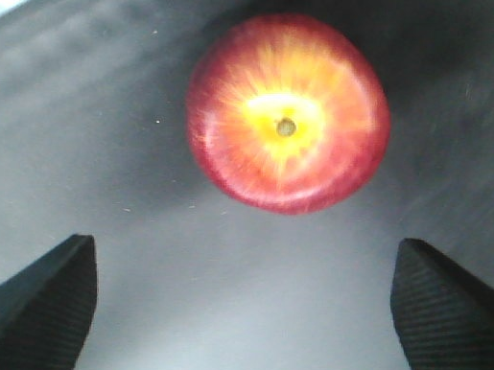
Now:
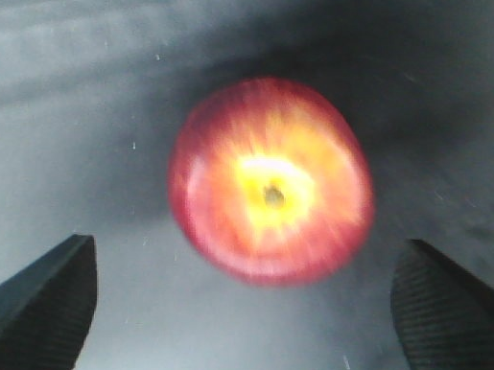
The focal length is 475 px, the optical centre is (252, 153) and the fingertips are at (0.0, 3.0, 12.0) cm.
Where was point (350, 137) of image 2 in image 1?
[349, 50]
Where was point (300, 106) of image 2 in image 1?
[290, 34]
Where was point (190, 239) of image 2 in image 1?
[219, 185]
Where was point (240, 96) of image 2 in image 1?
[230, 41]
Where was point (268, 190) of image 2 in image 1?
[279, 121]
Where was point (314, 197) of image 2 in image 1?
[324, 116]
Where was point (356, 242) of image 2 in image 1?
[374, 147]
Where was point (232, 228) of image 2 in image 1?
[254, 165]
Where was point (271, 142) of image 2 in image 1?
[269, 75]
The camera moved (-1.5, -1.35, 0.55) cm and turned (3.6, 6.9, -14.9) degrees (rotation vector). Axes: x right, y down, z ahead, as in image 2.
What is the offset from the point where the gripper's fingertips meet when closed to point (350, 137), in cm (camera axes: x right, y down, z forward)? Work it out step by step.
Same point in image 1: (349, 50)
Lens distortion: small
With the camera's turn undone = (349, 50) rotated by (-3.6, -6.9, 14.9) degrees = (309, 102)
Shift in x = 309 - 350 = -41 px
Pixels from centre = 309 - 252 = 57 px
Depth = (focal length × move right - pixels from centre × move ahead) / shift = (475 × (-1.5) - 57 × 0.55) / (-41) = (-712.5 - 31.35) / (-41) = -743.85 / (-41) = 18.1 cm
Right of the camera = (x - centre x) × depth / focal length = (350 - 252) × 18.1 / 475 = 3.7 cm
Down from the camera = (y - centre y) × depth / focal length = (137 - 153) × 18.1 / 475 = -0.6 cm
Offset = (right, down, depth) - fingertips = (3.7, -0.6, 18.1) - (0.0, 3.0, 12.0) = (3.7, -3.6, 6.1) cm
Would closing now pinch that exact spot? no
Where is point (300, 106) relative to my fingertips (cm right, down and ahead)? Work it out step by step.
Same point in image 1: (290, 34)
Lens distortion: small
With the camera's turn undone = (290, 34) rotated by (-3.6, -6.9, 14.9) degrees = (258, 72)
Shift in x = 258 - 300 = -42 px
Pixels from centre = 258 - 252 = 6 px
Depth = (focal length × move right - pixels from centre × move ahead) / shift = (475 × (-1.5) - 6 × 0.55) / (-42) = (-712.5 - 3.3) / (-42) = -715.8 / (-42) = 17.0 cm
Right of the camera = (x - centre x) × depth / focal length = (300 - 252) × 17.0 / 475 = 1.7 cm
Down from the camera = (y - centre y) × depth / focal length = (106 - 153) × 17.0 / 475 = -1.7 cm
Offset = (right, down, depth) - fingertips = (1.7, -1.7, 17.0) - (0.0, 3.0, 12.0) = (1.7, -4.7, 5.0) cm
Would closing now pinch that exact spot? no
